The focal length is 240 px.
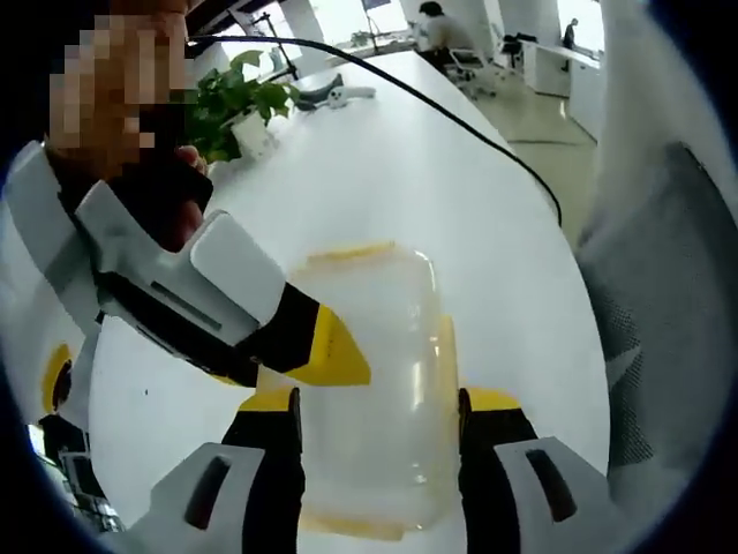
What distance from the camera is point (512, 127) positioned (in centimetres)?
170.8

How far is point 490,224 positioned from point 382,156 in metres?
0.206

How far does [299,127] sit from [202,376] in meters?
0.592

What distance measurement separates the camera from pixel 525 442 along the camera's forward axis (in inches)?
2.14

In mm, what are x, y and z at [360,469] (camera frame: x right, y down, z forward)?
(-12, 146, 145)

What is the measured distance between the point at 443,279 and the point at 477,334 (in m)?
0.060

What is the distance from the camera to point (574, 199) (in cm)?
118.5

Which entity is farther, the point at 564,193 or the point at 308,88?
the point at 564,193

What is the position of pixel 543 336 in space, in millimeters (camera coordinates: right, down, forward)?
(142, 49, 167)

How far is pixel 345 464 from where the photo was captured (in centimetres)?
15.0

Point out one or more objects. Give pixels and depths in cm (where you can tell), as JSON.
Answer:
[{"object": "black cable", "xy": [458, 120]}, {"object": "white table", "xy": [381, 173], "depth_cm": 32.4}, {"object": "potted plant", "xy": [236, 104], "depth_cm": 36.8}, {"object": "clear plastic container", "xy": [375, 346]}]

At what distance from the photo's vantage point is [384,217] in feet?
0.910

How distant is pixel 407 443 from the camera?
0.484 ft

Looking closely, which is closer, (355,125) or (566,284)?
(566,284)

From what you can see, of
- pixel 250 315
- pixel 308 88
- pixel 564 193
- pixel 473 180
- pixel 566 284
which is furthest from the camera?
pixel 564 193

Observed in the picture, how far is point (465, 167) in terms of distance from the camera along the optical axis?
0.293 metres

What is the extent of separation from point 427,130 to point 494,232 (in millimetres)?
252

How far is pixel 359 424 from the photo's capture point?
0.543 ft
